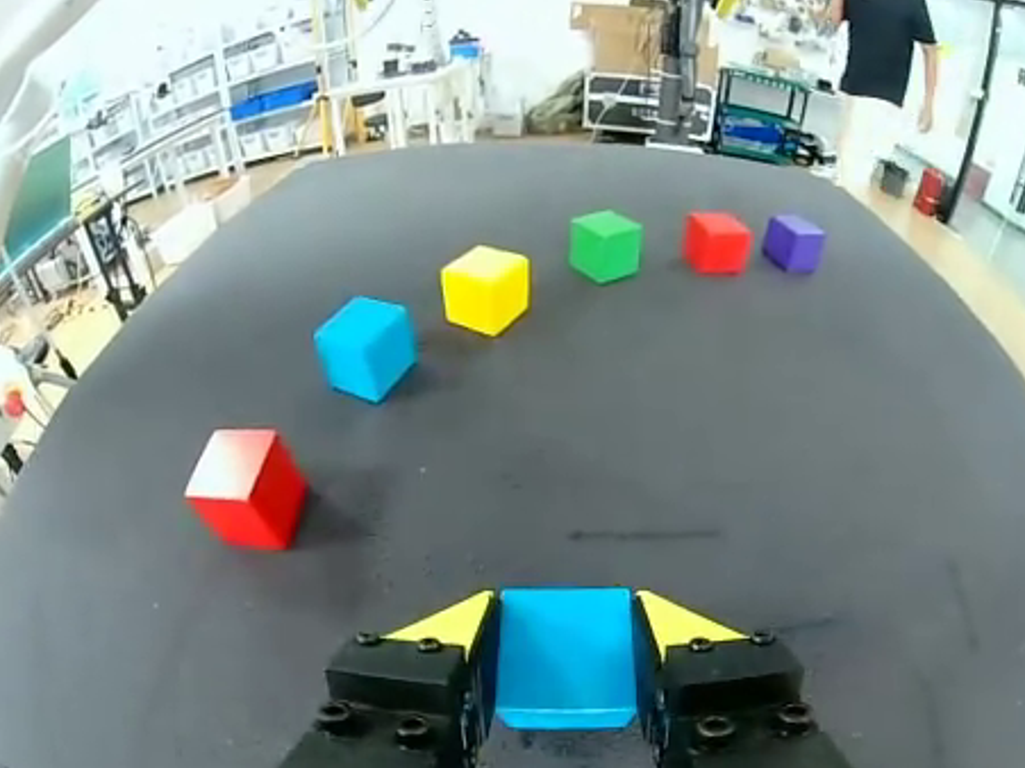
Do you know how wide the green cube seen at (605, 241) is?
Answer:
1.5 in
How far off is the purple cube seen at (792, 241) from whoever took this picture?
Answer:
11.0 in
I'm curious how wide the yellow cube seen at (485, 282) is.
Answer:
1.6 in
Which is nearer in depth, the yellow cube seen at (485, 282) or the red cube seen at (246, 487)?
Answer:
The red cube
